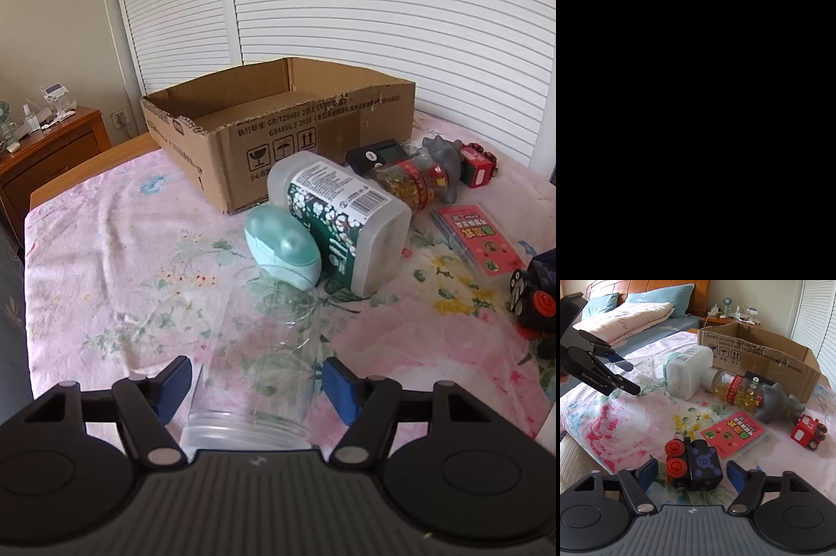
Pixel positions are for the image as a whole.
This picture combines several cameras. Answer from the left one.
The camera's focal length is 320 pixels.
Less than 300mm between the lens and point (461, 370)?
yes
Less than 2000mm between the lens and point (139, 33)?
yes
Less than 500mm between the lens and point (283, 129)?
yes
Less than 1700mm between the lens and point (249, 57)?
yes
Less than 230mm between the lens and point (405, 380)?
yes
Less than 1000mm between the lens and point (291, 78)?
yes
